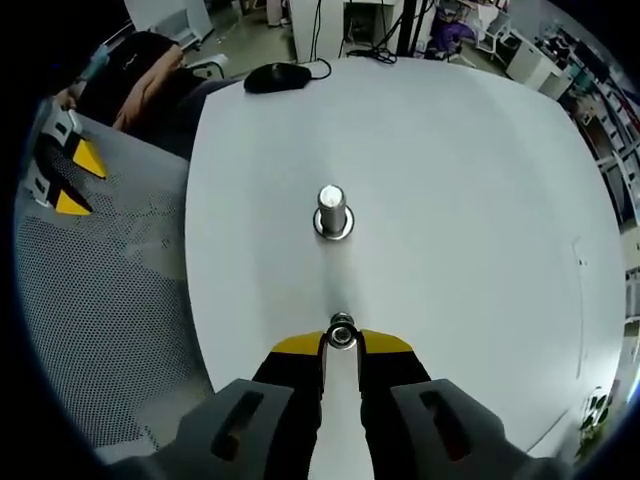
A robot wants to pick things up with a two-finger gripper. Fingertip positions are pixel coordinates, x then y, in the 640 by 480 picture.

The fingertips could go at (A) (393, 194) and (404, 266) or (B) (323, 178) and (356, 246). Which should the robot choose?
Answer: B

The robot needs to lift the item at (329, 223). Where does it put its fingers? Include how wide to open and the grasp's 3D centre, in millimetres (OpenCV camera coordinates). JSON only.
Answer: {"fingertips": [[307, 215], [358, 213]], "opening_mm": 41, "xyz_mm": [0, -21, 166]}

